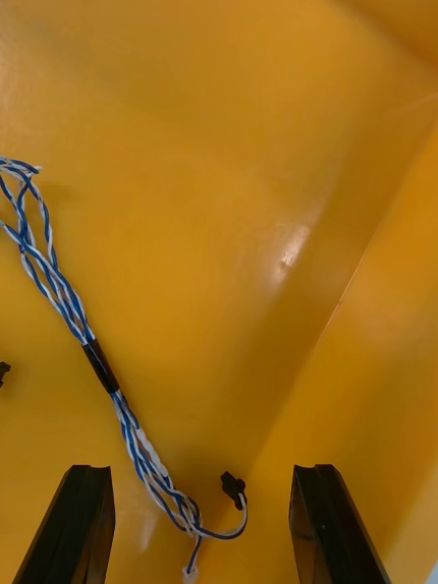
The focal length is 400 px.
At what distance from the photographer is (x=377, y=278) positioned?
14.5 centimetres

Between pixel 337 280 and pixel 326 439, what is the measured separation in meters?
0.058

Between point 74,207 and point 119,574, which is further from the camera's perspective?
point 119,574

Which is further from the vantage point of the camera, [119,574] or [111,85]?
[119,574]

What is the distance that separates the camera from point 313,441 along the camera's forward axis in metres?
0.138

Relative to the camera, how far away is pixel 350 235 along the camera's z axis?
15.5cm

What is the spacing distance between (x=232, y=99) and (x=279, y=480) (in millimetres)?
135

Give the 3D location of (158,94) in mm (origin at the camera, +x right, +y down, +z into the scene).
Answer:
(-21, -67, 133)

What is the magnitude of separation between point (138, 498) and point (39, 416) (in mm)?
49

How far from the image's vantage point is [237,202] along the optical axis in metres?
0.144

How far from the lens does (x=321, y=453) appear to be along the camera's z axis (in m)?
0.132

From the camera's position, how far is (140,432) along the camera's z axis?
0.480 ft

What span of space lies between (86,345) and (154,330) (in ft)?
0.079

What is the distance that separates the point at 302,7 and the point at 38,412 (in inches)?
6.70

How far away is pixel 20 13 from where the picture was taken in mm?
121

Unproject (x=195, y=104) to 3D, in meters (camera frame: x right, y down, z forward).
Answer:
(-0.008, -0.065, 0.136)

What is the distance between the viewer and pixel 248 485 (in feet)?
0.511

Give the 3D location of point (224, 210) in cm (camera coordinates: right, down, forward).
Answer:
(0.2, -2.9, 14.4)

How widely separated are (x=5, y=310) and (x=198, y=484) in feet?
0.315

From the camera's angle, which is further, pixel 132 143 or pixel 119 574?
pixel 119 574

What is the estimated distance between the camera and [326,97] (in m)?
0.146
